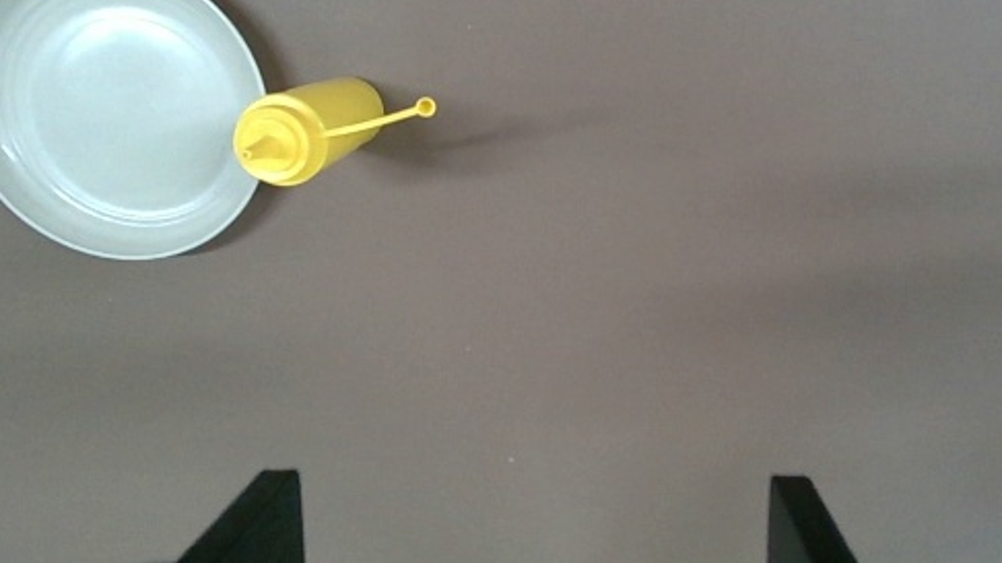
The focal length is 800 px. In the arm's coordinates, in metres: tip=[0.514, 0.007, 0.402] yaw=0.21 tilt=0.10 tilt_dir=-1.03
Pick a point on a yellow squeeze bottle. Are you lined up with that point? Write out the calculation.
Yellow squeeze bottle: at (293, 133)
Going straight down, the gripper lands at: (555, 171)
Offset right in the picture ≈ -0.128 m
Offset up in the picture ≈ 0.046 m
Picture right, in the arm's axes = (cos(yaw), sin(yaw)) = (cos(0.21), sin(0.21)) = (0.978, 0.208)
Picture up, in the arm's axes = (-sin(yaw), cos(yaw)) = (-0.208, 0.978)
Move = offset right * picture right + offset up * picture up = -0.128 * (0.978, 0.208) + 0.046 * (-0.208, 0.978) = (-0.135, 0.018) m
Goal = tip + move = (0.514, 0.007) + (-0.135, 0.018) = (0.379, 0.025) m
Length of the move = sqrt((-0.135)^2 + 0.018^2) = 0.136 m
Lined up (within 0.02 m)? 0.136 >= 0.02, so no
